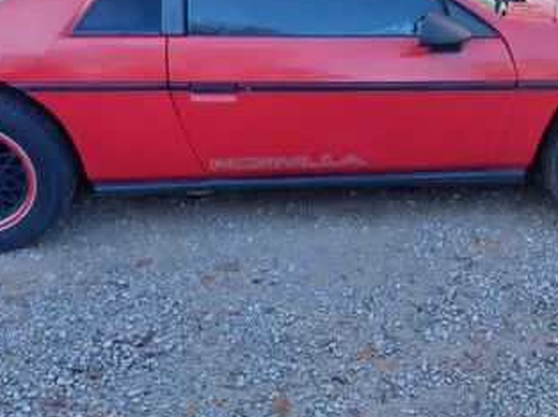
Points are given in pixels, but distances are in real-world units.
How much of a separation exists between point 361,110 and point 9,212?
5.14 feet

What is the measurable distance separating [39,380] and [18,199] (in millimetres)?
928

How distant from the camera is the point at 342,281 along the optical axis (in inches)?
130

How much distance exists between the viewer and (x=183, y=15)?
3198 mm

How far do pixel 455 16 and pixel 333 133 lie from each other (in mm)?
705

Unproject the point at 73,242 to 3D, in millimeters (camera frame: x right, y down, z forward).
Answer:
(-919, 147, 3619)

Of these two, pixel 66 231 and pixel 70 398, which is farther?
pixel 66 231

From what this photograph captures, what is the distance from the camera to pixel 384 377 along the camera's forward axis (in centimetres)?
280

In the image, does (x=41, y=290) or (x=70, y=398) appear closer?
(x=70, y=398)

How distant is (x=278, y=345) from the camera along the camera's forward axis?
2.97m

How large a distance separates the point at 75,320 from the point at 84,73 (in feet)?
3.19

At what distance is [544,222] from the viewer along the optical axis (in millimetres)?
3697

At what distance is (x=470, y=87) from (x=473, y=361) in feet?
3.66

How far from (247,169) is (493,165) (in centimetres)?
109

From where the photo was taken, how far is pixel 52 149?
3.31 metres

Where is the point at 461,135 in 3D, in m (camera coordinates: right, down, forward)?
(0.78, -0.31, 3.38)

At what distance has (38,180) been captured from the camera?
11.0 feet

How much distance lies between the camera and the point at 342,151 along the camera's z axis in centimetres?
341

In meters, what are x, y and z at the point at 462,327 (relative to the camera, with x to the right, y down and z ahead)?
(0.70, 0.45, 3.04)

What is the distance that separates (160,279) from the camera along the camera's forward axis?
335cm
